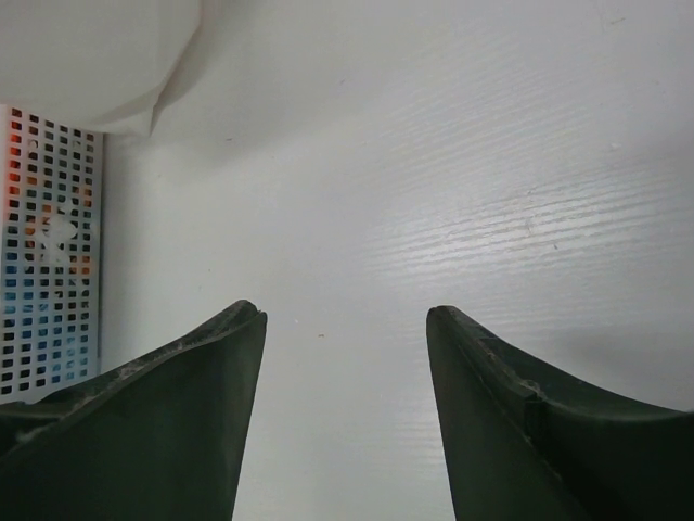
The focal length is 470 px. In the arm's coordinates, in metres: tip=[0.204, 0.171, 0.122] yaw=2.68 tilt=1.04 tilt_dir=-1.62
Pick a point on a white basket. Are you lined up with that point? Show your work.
White basket: at (46, 183)
Spot straight below the gripper: (472, 301)
Gap right in the image ≈ -0.345 m
Gap up in the image ≈ 0.090 m
Image right, in the arm's axes = (cos(yaw), sin(yaw)) = (cos(2.68), sin(2.68)) = (-0.895, 0.445)
Image up, in the arm's axes = (-sin(yaw), cos(yaw)) = (-0.445, -0.895)
Move = gap right × image right + gap up × image up = -0.345 × (-0.895, 0.445) + 0.090 × (-0.445, -0.895) = (0.269, -0.234) m
Target = tip + move = (0.204, 0.171) + (0.269, -0.234) = (0.473, -0.063) m
Length of the move = √(0.269² + (-0.234)²) = 0.357 m
Lined up (within 0.02 m)? 0.357 ≥ 0.02, so no
